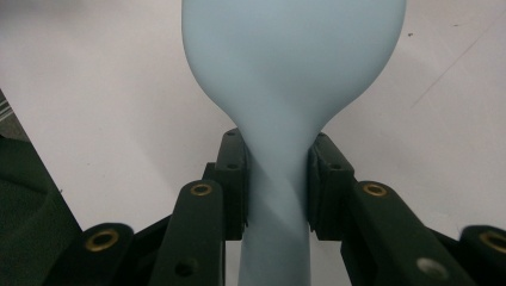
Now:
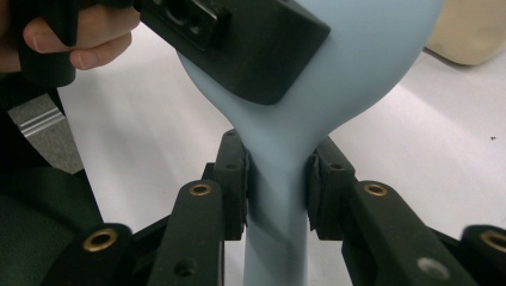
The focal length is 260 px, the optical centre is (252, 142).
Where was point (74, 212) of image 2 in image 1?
[31, 173]
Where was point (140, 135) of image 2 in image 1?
[71, 82]
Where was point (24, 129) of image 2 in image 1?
out of view
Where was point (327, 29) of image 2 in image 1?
moved
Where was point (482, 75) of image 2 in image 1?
out of view
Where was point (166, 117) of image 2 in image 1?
[95, 61]
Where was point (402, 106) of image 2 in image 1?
hidden
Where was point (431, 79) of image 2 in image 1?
out of view
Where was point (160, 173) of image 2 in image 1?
[94, 114]
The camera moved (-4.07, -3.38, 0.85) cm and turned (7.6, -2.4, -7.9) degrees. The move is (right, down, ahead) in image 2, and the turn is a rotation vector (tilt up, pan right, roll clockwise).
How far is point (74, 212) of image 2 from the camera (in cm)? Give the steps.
In image 1: (31, 173)
Lens distortion: small
With the camera's turn undone = (31, 173) rotated by (-7.6, 2.4, 7.9) degrees = (41, 177)
Parallax in y = 177 − 212 = -35 px
Pixels from centre = 177 − 142 = 35 px
Depth = (focal length × move down − pixels from centre × move ahead) ÷ parallax = (260 × (-3.38) − 35 × 0.85) ÷ (-35) = (-878.8 − 29.75) ÷ (-35) = -908.55 ÷ (-35) = 26.0 cm
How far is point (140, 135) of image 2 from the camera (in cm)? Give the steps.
In image 1: (71, 82)
Lens distortion: small
With the camera's turn undone = (71, 82) rotated by (-7.6, 2.4, 7.9) degrees = (98, 96)
Parallax in x = 98 − 140 = -42 px
Pixels from centre = 98 − 252 = -154 px
Depth = (focal length × move right − pixels from centre × move ahead) ÷ parallax = (260 × (-4.07) − (-154) × 0.85) ÷ (-42) = (-1058.2 − (-130.9)) ÷ (-42) = -927.3 ÷ (-42) = 22.1 cm
